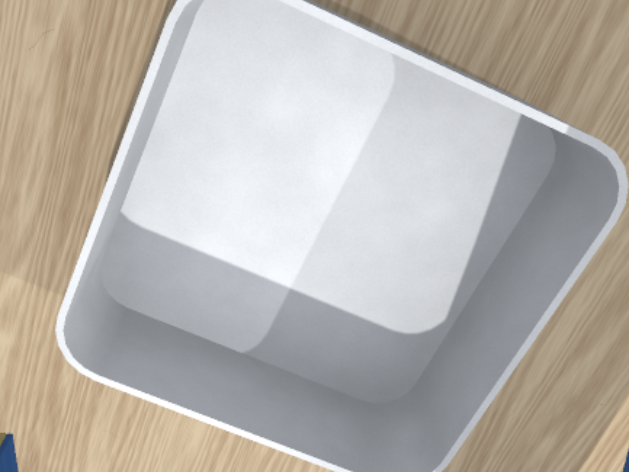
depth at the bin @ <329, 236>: 0.276 m
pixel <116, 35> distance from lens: 0.244 m
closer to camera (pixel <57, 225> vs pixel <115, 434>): pixel <57, 225>
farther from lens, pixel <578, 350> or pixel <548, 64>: pixel <578, 350>
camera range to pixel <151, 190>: 0.264 m
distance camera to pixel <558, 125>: 0.210 m
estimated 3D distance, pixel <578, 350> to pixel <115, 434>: 0.219 m
